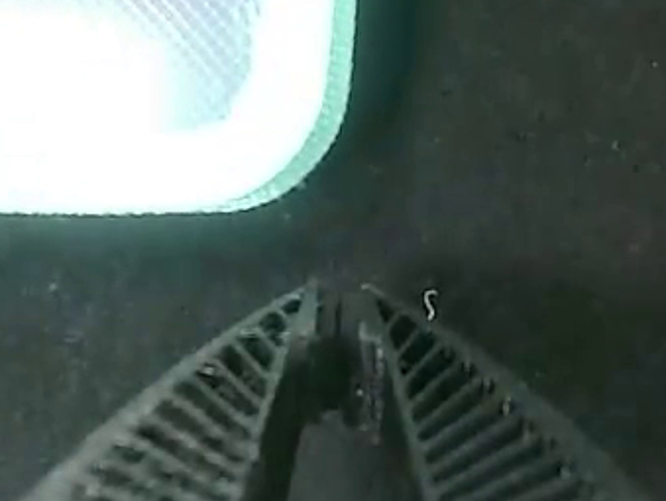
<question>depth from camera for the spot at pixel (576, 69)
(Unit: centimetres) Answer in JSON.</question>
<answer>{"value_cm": 14.6}</answer>
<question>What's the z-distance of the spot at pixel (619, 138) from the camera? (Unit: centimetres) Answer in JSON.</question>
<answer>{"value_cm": 14.6}</answer>
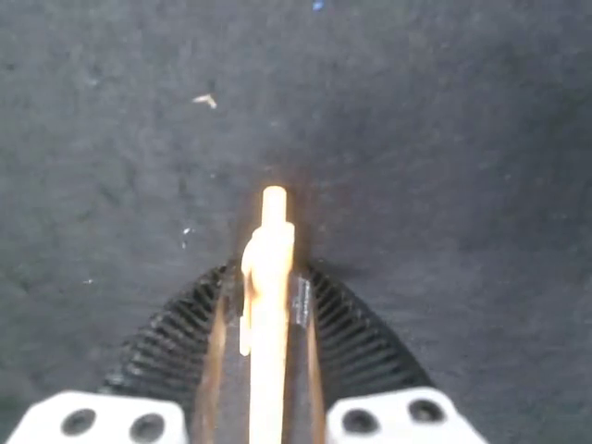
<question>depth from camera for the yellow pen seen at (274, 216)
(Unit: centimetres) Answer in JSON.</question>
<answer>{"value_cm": 10.9}</answer>
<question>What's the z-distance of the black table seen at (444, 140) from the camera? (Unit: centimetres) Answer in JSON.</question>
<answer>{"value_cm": 10.1}</answer>
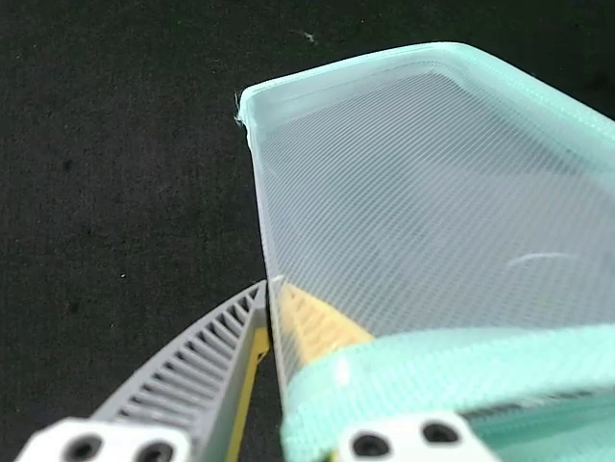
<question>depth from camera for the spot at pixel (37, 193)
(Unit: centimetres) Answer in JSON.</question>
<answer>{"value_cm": 23.8}</answer>
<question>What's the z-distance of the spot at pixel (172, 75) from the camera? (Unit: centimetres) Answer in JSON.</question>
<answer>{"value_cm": 23.7}</answer>
